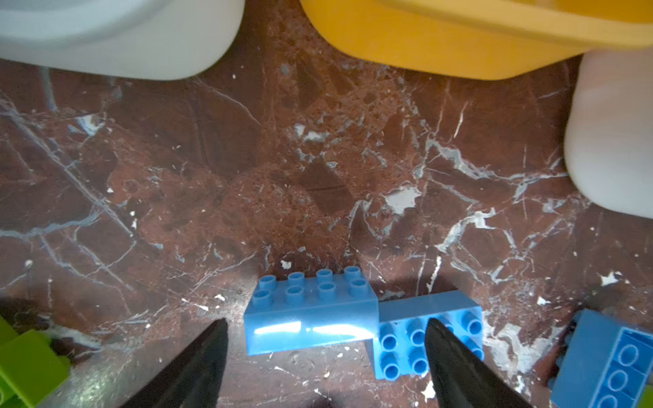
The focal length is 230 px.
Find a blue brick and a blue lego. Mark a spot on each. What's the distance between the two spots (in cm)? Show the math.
Blue brick: pixel (398, 353), depth ≈ 12.8 cm
Blue lego: pixel (302, 312), depth ≈ 10.8 cm
Difference in the image plane ≈ 5.9 cm
Depth difference = 12.8 − 10.8 = 2.0 cm
Straight-line distance = √(difference in the image plane² + depth difference²) = √(5.9² + 2.0²) = 6.2 cm
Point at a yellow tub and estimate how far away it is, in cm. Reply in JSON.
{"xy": [472, 44], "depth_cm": 8.4}
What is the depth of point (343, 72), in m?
0.126
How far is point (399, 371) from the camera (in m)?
0.125
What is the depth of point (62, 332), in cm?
13.0
